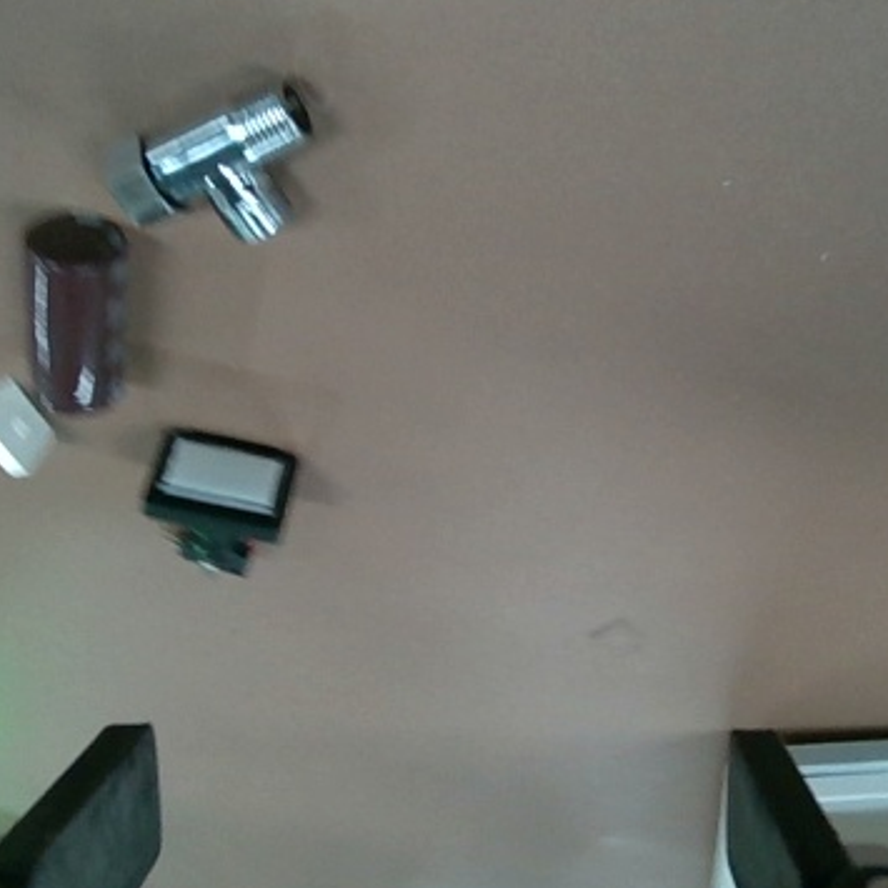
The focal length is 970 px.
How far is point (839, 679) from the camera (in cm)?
45.1
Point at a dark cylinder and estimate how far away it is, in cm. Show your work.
Pixel: (78, 313)
Endpoints: (76, 216), (76, 413)
Apparent size = 413 − 216 = 197 px
Actual size ≈ 6.4 cm
Distance from the camera = focal length × actual size / apparent size = 970 × 6.4 / 197 = 31.5 cm
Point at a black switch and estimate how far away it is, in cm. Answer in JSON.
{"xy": [223, 484], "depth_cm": 34.3}
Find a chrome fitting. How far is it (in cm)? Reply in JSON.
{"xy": [228, 158], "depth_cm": 26.5}
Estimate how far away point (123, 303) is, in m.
0.31
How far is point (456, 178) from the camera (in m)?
0.29
